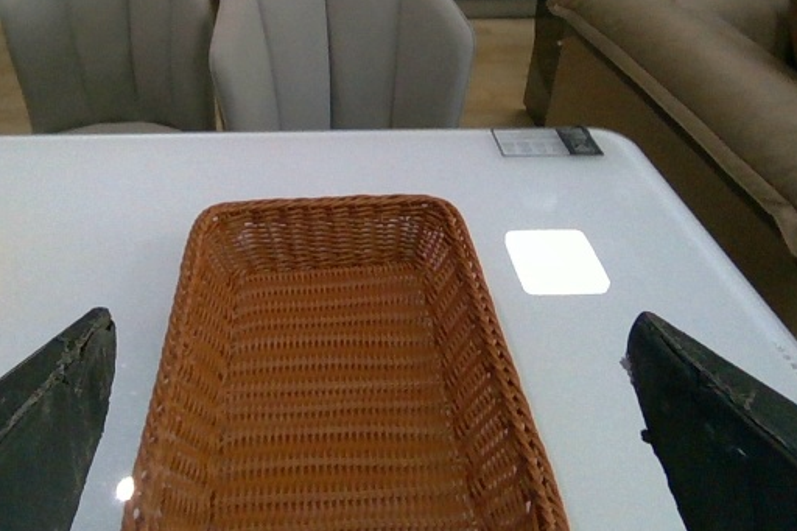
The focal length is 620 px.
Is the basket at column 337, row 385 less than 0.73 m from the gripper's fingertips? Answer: yep
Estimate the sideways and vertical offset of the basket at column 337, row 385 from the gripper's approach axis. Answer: 0.004 m right and 0.307 m down
